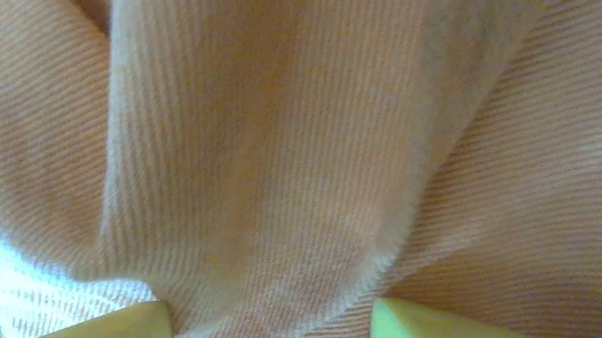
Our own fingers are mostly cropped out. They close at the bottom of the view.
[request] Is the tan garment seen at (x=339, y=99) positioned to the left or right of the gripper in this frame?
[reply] right
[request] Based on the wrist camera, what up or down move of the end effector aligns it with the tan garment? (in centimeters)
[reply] 4.6 up
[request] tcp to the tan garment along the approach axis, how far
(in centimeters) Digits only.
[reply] 1.0
